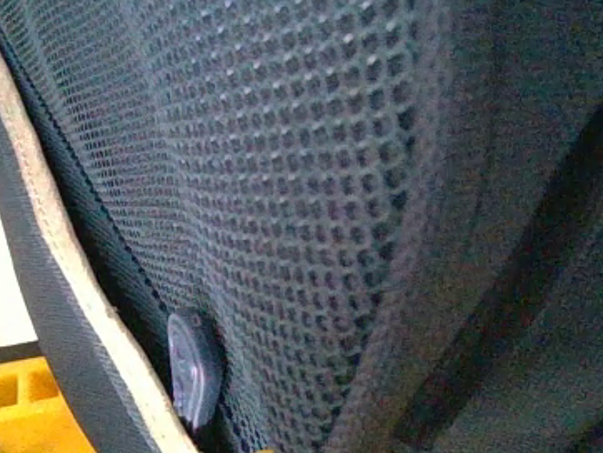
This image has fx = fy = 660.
As far as I can tell, point (287, 445) is 7.7 cm from the camera.
Between point (387, 413) and point (10, 362), the more distant from the lens is point (10, 362).
Point (12, 378) appears at a camera distance of 18.3 cm.
The Euclidean distance from point (10, 362) to point (12, 378) measures 0.5 cm.
